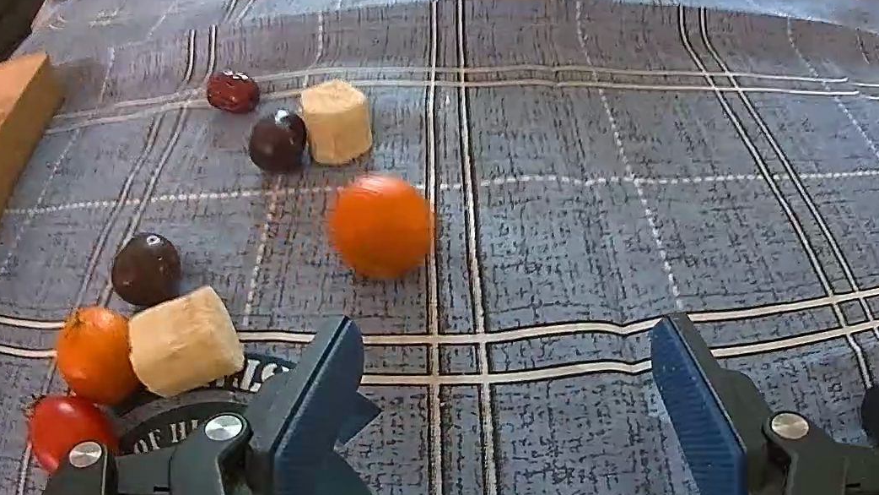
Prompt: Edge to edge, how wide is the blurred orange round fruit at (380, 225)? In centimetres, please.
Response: about 4 centimetres

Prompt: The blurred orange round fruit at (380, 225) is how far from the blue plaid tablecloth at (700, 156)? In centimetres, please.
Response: about 15 centimetres

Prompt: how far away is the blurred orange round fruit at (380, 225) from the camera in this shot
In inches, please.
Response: about 6 inches

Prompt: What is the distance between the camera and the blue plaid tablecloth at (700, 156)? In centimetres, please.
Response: about 23 centimetres

